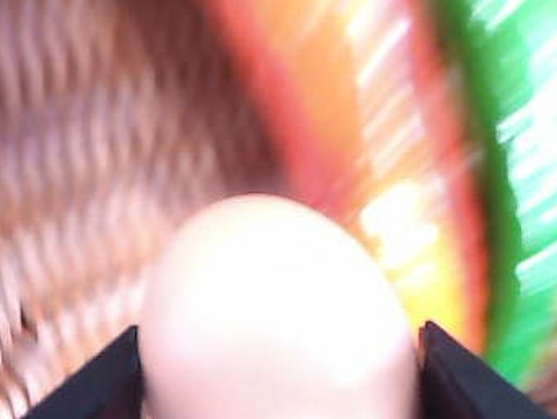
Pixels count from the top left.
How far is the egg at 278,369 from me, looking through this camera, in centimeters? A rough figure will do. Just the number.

10

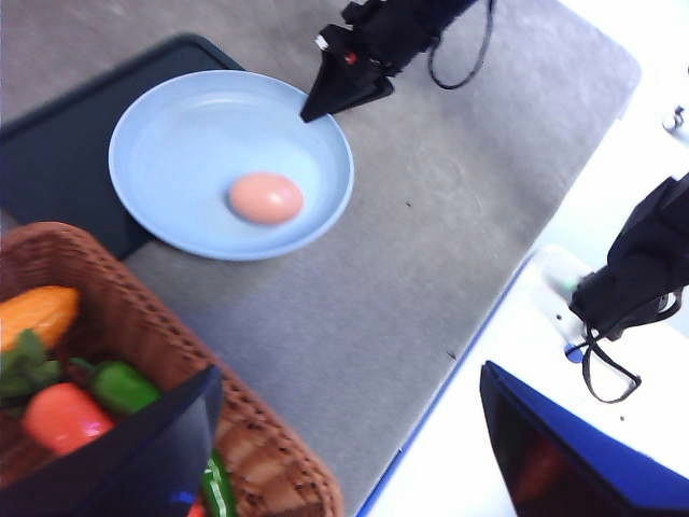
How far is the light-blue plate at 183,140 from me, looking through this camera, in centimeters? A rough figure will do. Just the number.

48

